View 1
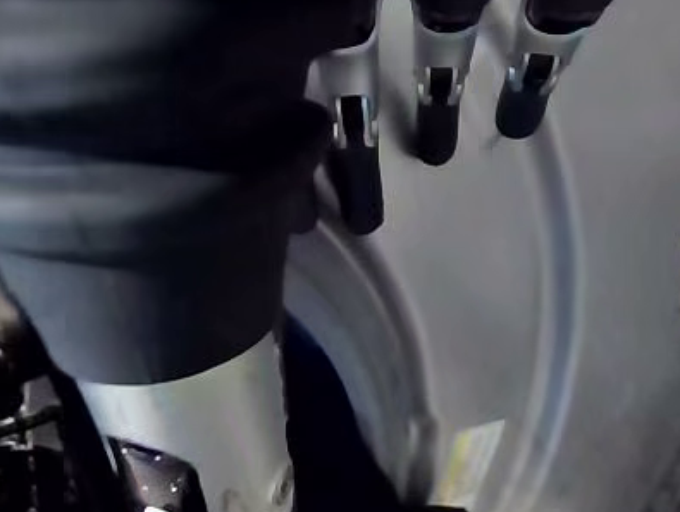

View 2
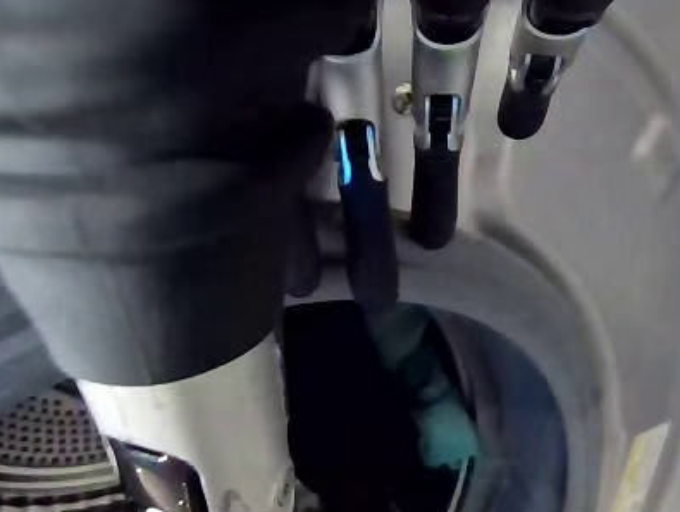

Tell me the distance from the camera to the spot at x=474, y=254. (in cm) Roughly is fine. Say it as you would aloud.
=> eighteen centimetres
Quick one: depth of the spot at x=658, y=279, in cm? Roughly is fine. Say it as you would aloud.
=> twenty-four centimetres
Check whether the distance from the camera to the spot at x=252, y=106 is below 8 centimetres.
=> yes
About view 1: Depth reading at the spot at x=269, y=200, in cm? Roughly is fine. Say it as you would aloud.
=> seven centimetres
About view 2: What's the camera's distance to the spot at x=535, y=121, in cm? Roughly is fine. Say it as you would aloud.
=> fourteen centimetres
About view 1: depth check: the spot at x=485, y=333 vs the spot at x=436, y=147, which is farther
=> the spot at x=485, y=333
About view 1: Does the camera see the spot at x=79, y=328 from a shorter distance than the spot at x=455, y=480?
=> yes
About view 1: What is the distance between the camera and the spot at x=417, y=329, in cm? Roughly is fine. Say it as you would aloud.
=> nineteen centimetres
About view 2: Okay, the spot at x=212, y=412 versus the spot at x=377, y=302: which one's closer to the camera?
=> the spot at x=212, y=412
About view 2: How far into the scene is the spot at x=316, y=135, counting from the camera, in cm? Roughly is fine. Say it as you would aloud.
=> seven centimetres
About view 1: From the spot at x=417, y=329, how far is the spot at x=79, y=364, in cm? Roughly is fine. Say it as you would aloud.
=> fourteen centimetres
